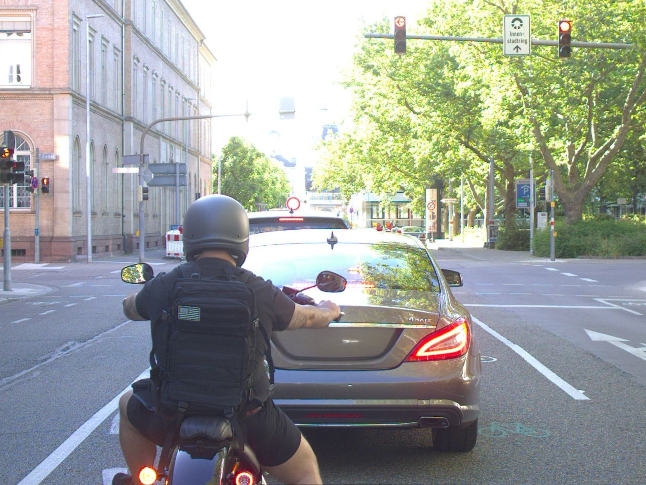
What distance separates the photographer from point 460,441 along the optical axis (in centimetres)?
867

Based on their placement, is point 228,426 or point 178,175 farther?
point 178,175

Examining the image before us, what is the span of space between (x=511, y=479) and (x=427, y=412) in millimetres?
740

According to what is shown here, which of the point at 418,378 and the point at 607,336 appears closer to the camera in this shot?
the point at 418,378

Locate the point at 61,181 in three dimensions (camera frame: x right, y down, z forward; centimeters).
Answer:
(-908, -211, 4818)

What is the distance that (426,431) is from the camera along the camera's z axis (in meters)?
8.06

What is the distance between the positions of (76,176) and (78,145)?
3.53 feet

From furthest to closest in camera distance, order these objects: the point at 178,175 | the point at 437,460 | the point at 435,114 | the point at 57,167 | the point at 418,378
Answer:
the point at 435,114, the point at 178,175, the point at 57,167, the point at 437,460, the point at 418,378

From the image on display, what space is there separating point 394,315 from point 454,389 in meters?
0.54

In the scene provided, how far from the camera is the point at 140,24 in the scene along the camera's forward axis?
199ft

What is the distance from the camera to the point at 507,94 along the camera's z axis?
57.3 metres

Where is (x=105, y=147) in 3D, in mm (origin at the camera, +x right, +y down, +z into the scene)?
(-8426, -3670, 53864)

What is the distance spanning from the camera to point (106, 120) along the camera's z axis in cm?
5343

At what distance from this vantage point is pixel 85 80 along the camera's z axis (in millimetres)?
48842

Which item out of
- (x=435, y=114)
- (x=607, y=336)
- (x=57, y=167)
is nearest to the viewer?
(x=607, y=336)

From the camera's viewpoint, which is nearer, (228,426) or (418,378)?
(228,426)

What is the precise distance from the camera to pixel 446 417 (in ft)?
25.9

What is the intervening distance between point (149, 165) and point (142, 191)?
3.01 meters

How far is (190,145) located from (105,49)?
2478 centimetres

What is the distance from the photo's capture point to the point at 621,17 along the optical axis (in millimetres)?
49756

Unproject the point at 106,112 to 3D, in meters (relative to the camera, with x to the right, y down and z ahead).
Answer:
(-8.36, -4.99, 53.54)

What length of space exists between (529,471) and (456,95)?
61.8 meters

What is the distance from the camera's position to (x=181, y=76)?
7495cm
